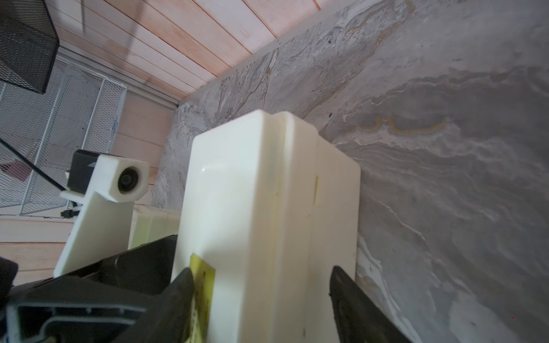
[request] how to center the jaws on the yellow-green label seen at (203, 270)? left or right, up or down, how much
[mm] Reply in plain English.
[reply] Correction is 30 millimetres left and 6 millimetres up.
